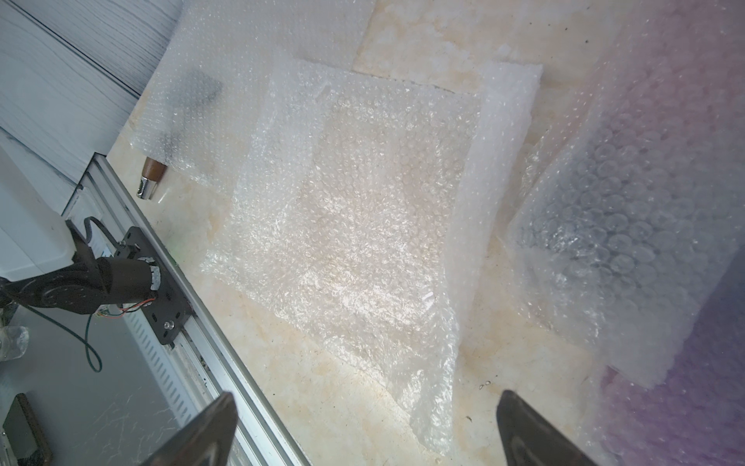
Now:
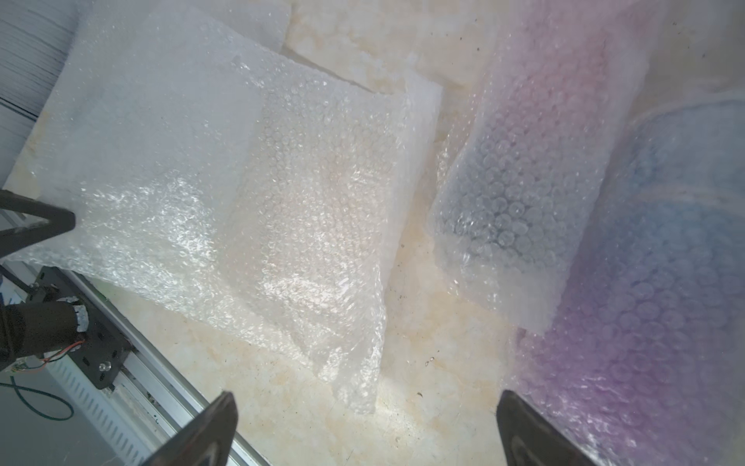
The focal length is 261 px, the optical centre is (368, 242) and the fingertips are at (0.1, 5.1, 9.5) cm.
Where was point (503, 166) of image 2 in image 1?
[626, 177]
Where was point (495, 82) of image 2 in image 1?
[621, 76]
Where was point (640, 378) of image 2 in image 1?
out of view
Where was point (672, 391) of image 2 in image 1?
out of view
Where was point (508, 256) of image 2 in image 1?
[623, 286]
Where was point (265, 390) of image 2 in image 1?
[306, 378]
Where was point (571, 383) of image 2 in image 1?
[689, 458]
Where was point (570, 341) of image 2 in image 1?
[691, 404]
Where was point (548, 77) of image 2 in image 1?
[705, 72]
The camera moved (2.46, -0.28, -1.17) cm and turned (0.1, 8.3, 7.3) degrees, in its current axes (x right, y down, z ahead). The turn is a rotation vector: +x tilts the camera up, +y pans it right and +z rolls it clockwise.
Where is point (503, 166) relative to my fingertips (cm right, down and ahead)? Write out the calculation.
In image 1: (626, 177)
Lens distortion: small
Corrected for the turn = (626, 177) rotated by (-0.1, -8.3, -7.3) degrees = (552, 159)
Shift in x = 552 - 503 = 49 px
Pixels from centre = 552 - 368 = 184 px
Depth = (focal length × move right - pixels from centre × move ahead) / shift = (261 × 2.46 - 184 × (-1.17)) / 49 = (642.06 - (-215.28)) / 49 = 857.34 / 49 = 17.5 cm
Right of the camera ≈ 9.1 cm
Down from the camera ≈ -4.7 cm
From the fingertips = (right, down, depth) - fingertips = (9.1, -4.7, 17.5) - (0.1, 5.1, 9.5) = (9.0, -9.8, 8.0) cm
Between the fingers? no
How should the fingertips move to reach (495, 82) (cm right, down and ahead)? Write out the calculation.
In image 1: (621, 76)
Lens distortion: small
Corrected for the turn = (621, 76) rotated by (-0.1, -8.3, -7.3) degrees = (537, 70)
Shift in x = 537 - 495 = 42 px
Pixels from centre = 537 - 368 = 169 px
Depth = (focal length × move right - pixels from centre × move ahead) / shift = (261 × 2.46 - 169 × (-1.17)) / 42 = (642.06 - (-197.73)) / 42 = 839.79 / 42 = 20.0 cm
Right of the camera ≈ 9.7 cm
Down from the camera ≈ -11.4 cm
From the fingertips = (right, down, depth) - fingertips = (9.7, -11.4, 20.0) - (0.1, 5.1, 9.5) = (9.6, -16.5, 10.5) cm
Between the fingers? no
